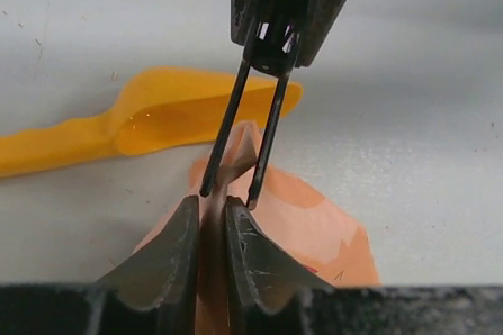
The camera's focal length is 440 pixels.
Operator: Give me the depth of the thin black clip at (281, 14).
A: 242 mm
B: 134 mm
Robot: B
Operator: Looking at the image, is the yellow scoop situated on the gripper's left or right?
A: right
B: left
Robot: B
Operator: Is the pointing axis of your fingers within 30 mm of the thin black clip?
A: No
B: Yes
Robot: A
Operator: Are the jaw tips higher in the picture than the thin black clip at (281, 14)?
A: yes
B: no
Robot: B
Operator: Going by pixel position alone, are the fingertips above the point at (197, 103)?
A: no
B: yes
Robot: A
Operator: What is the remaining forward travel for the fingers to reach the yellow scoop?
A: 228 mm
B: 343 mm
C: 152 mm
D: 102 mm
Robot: D
